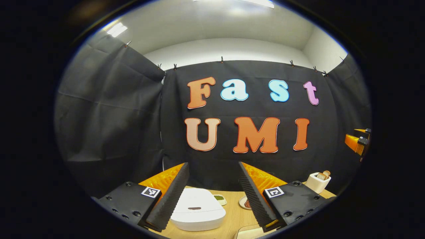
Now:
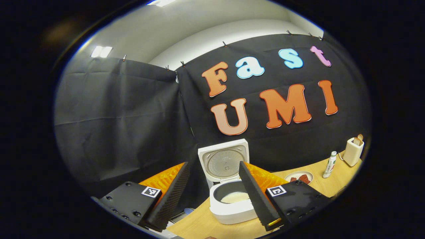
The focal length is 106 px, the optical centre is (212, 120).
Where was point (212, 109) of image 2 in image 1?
[185, 121]
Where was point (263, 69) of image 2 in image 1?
[247, 95]
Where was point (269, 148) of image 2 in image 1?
[230, 170]
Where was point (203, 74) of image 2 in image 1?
[189, 84]
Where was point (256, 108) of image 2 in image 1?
[228, 131]
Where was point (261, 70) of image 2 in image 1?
[245, 96]
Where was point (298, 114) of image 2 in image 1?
[266, 145]
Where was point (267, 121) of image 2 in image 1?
[235, 145]
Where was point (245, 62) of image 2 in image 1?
[232, 84]
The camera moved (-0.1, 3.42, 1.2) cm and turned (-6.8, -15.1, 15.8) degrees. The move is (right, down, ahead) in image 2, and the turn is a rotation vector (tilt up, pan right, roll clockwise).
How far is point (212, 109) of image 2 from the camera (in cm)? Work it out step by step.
Same point in image 1: (185, 121)
Lens distortion: small
Corrected for the turn = (185, 121) rotated by (6.8, 15.1, -15.8) degrees = (213, 112)
Parallax in y = 112 - 109 = 3 px, too small to triangulate
Estimated depth ≈ 94.5 cm
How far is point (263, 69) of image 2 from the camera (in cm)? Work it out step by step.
Same point in image 1: (247, 95)
Lens distortion: too large to triangulate
Estimated depth ≈ 65.0 cm
